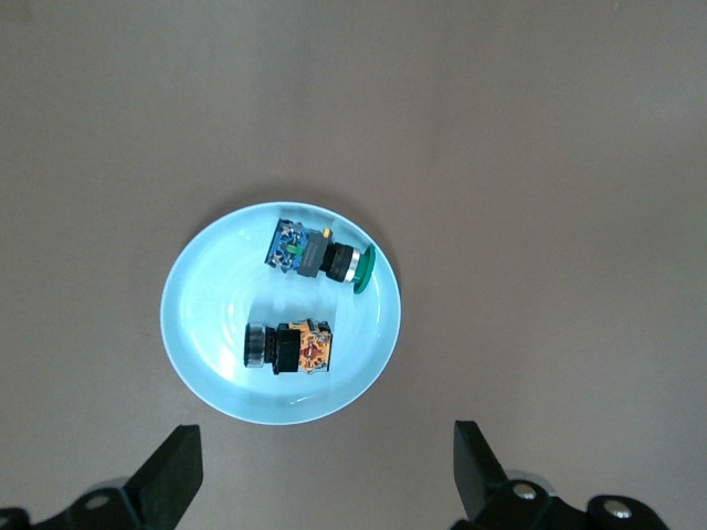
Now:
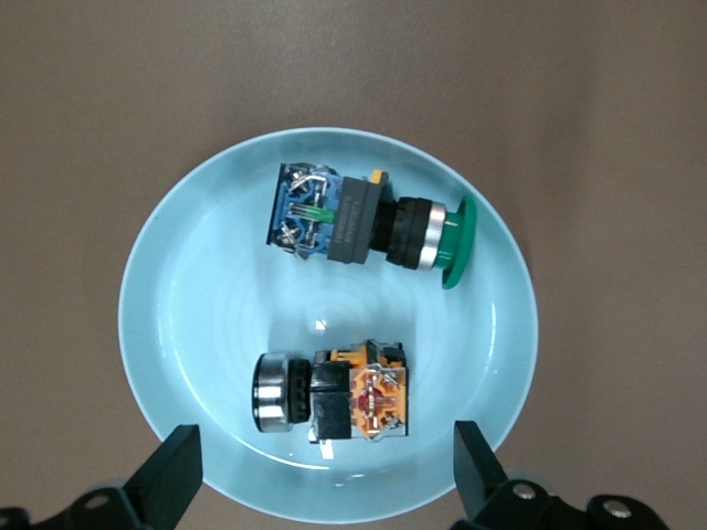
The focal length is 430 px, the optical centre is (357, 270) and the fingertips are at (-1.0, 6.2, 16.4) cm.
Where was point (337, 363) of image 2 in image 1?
[293, 330]
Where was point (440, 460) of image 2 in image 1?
[341, 389]
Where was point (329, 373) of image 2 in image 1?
[288, 335]
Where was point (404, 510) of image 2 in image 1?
[321, 416]
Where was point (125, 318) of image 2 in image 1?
[166, 301]
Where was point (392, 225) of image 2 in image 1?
[332, 259]
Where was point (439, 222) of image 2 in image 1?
[356, 259]
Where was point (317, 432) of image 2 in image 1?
[278, 368]
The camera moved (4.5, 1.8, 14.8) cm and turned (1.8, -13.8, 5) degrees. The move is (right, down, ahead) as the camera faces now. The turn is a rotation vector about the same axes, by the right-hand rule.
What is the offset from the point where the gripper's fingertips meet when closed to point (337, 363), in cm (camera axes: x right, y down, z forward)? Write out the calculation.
In image 1: (293, 330)
Lens distortion: small
With the camera's turn undone = (293, 330) rotated by (-1.8, 13.8, -5) degrees = (403, 344)
Disparity in x = 403 - 337 = 66 px
Pixels from centre = 403 - 357 = 46 px
Depth = (focal length × move right - pixels from centre × move ahead) / disparity = (430 × 4.5 - 46 × 14.8) / 66 = (1935 - 680.8) / 66 = 1254.2 / 66 = 19.0 cm
Right of the camera = (x - centre x) × depth / focal length = (337 - 357) × 19.0 / 430 = -0.9 cm
Down from the camera = (y - centre y) × depth / focal length = (363 - 270) × 19.0 / 430 = 4.1 cm
Offset = (right, down, depth) - fingertips = (-0.9, 4.1, 19.0) - (-1.0, 6.2, 16.4) = (0.1, -2.1, 2.6) cm
Is that point where the fingertips would close? no
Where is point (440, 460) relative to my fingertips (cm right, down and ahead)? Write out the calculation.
In image 1: (341, 389)
Lens distortion: small
With the camera's turn undone = (341, 389) rotated by (-1.8, 13.8, -5) degrees = (458, 403)
Disparity in y = 403 - 460 = -57 px
Pixels from centre = 403 - 270 = 133 px
Depth = (focal length × move down - pixels from centre × move ahead) / disparity = (430 × 1.8 - 133 × 14.8) / (-57) = (774 - 1968.4) / (-57) = -1194.4 / (-57) = 21.0 cm
Right of the camera ≈ 4.1 cm
Down from the camera ≈ 9.5 cm
Offset = (right, down, depth) - fingertips = (4.1, 9.5, 21.0) - (-1.0, 6.2, 16.4) = (5.1, 3.3, 4.6) cm
Is that point where the fingertips would close? no
